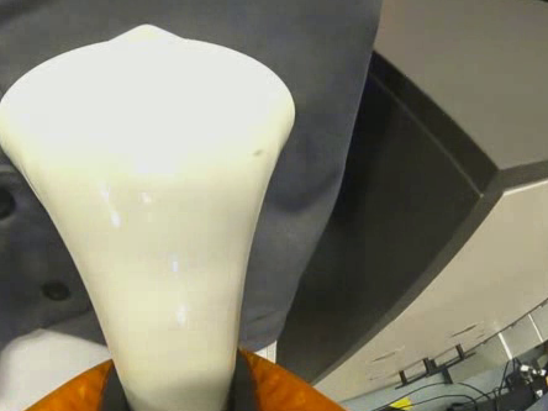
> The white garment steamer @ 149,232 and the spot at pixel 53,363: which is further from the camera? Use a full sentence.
In this photo, of the white garment steamer @ 149,232 and the spot at pixel 53,363, the more distant one is the spot at pixel 53,363.
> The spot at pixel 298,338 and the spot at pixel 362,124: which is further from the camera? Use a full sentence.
In this photo, of the spot at pixel 298,338 and the spot at pixel 362,124, the more distant one is the spot at pixel 298,338.
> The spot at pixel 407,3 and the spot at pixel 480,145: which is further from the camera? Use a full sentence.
In this photo, of the spot at pixel 407,3 and the spot at pixel 480,145, the more distant one is the spot at pixel 407,3.
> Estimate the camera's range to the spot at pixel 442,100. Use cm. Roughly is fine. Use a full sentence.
As far as I can tell, the spot at pixel 442,100 is 17 centimetres from the camera.
